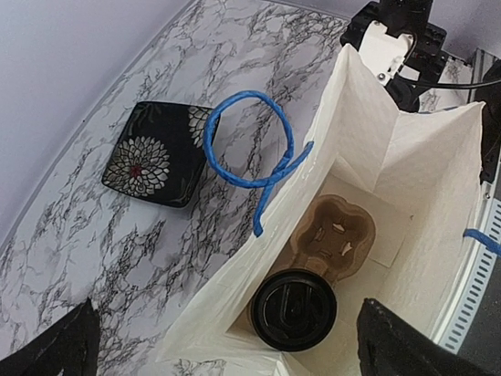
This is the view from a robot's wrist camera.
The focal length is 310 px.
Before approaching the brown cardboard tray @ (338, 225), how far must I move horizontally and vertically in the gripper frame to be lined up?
The gripper should go 15.7 centimeters to the right and 16.1 centimeters down.
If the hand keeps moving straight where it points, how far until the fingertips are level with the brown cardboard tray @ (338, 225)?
Something like 27.0 centimeters.
